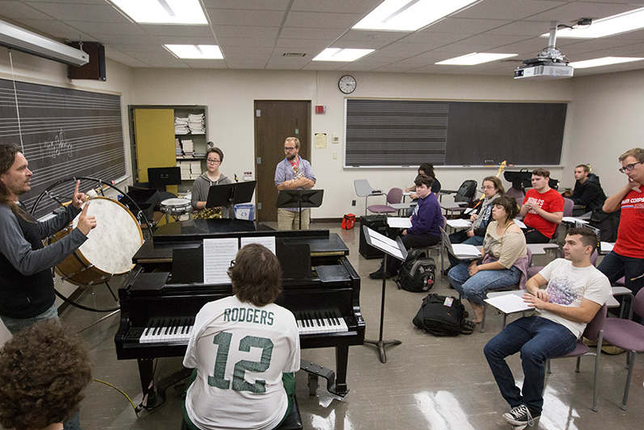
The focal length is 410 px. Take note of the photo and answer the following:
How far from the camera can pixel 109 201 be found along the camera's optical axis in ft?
10.6

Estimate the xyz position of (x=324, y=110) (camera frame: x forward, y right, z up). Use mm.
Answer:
(7245, 28, 1829)

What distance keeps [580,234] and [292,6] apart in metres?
2.53

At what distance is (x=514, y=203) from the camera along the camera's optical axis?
3.69 m

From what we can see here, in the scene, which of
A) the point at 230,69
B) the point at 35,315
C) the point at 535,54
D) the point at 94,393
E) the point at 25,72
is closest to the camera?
the point at 35,315

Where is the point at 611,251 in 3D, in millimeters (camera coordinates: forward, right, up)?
(3675, 2510, -314)

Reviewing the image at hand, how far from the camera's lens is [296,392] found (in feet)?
9.36

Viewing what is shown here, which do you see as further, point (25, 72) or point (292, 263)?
point (25, 72)

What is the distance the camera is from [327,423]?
101 inches

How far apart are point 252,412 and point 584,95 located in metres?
8.52

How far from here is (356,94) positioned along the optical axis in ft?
24.0

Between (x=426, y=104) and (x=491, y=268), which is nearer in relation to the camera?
(x=491, y=268)

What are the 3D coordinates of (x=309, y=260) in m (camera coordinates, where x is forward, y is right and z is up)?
(2.45, -0.08, -0.27)

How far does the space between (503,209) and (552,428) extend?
1.73 m

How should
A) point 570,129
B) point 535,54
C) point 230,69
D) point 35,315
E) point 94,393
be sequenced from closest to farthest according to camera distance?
1. point 35,315
2. point 94,393
3. point 535,54
4. point 230,69
5. point 570,129

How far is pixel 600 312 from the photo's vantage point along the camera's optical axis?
2650 mm

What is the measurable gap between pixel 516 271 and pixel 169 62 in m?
5.28

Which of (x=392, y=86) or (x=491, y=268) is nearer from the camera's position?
(x=491, y=268)

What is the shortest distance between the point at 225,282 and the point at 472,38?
11.8 ft

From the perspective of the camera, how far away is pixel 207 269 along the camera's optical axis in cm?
236

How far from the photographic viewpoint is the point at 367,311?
13.5 feet

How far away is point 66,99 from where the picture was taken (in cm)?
412

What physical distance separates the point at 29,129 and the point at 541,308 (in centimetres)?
415
